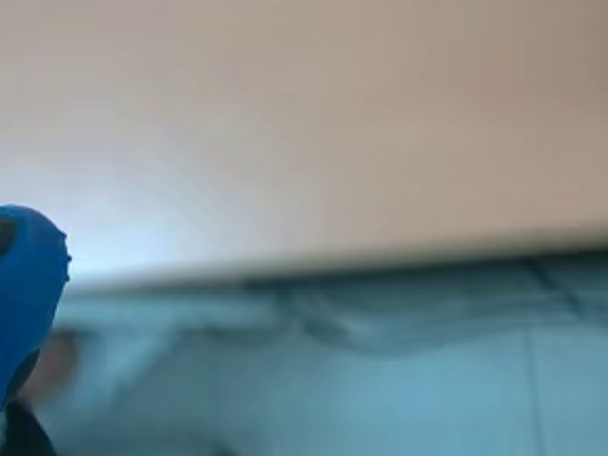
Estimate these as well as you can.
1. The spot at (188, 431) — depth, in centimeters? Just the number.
121.7
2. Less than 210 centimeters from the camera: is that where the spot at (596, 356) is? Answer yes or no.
Yes.
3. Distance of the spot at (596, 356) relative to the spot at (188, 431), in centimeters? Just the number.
58.2
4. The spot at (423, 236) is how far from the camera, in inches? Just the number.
16.4
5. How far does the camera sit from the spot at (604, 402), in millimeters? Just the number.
1020
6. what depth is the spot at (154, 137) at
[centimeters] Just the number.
44.6
